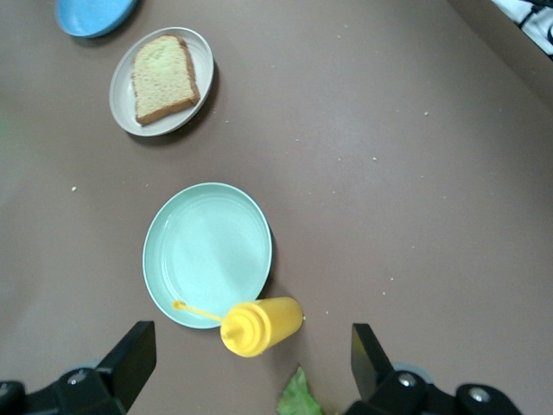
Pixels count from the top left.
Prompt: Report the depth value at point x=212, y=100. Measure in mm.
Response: 536

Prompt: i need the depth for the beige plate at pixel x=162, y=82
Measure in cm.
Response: 54.8

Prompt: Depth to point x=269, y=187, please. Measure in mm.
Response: 474

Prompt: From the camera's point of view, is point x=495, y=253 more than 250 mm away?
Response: Yes.

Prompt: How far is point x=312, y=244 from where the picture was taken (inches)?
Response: 17.3

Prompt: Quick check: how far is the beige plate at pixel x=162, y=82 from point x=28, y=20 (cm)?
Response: 45.1

